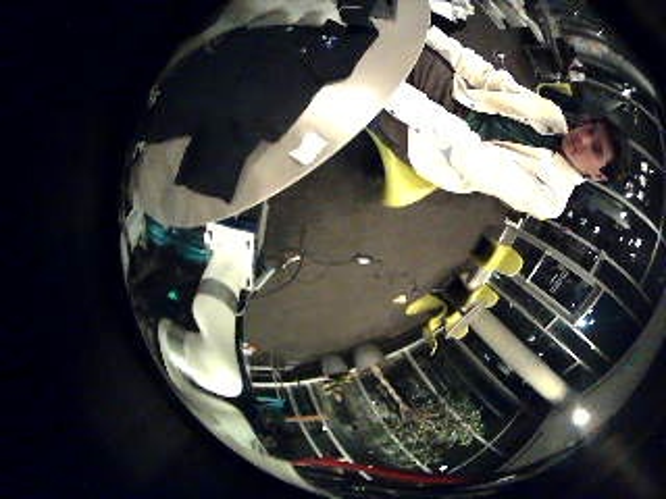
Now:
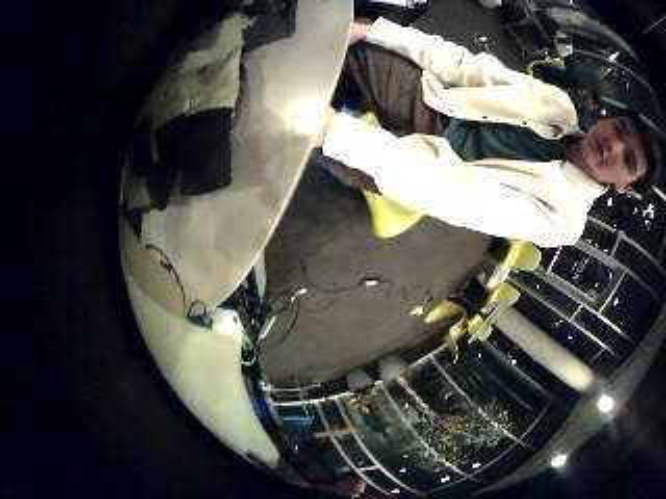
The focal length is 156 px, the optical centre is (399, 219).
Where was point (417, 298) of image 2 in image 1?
[402, 285]
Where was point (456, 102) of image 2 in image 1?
[477, 99]
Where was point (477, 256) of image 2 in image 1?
[463, 255]
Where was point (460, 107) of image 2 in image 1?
[479, 103]
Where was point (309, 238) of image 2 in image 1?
[314, 204]
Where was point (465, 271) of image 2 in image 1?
[449, 267]
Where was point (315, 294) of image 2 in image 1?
[308, 263]
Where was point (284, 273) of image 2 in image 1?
[281, 236]
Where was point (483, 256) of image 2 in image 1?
[468, 255]
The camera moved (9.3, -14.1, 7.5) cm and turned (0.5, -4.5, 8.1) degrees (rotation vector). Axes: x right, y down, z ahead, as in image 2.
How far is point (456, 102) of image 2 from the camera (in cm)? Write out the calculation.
Same point in image 1: (477, 99)
Lens distortion: too large to triangulate
Estimated depth ≈ 35.0 cm
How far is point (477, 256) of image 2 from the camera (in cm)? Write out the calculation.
Same point in image 1: (463, 255)
Lens distortion: small
With the camera's turn undone = (463, 255) rotated by (-0.5, 4.5, -8.1) degrees = (483, 247)
Parallax in y = 247 - 256 = -9 px, too small to triangulate
Estimated depth ≈ 226.5 cm
